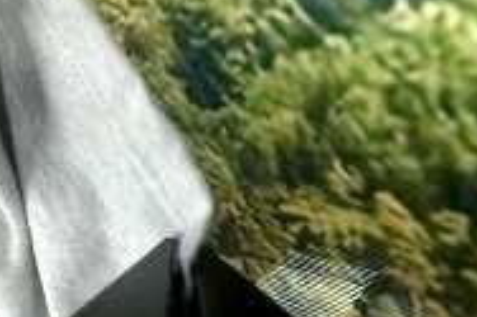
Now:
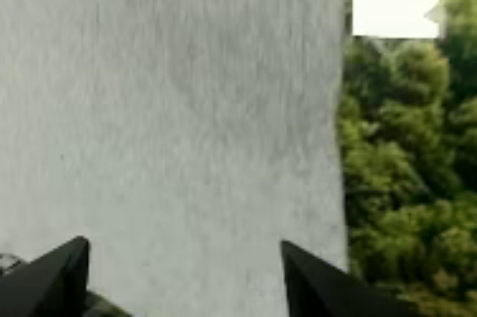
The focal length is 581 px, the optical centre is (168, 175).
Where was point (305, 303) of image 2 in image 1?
on the gripper
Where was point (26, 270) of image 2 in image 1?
on the gripper
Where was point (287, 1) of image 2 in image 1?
out of view
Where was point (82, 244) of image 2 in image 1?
on the gripper
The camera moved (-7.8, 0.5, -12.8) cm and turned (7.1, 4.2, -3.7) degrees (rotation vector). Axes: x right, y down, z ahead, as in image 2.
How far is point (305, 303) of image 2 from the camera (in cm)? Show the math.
Match in image 1: it moves with the camera, so can't triangulate
Depth ≈ 14.1 cm
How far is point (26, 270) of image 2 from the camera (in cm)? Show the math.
Match in image 1: it moves with the camera, so can't triangulate
Depth ≈ 13.9 cm
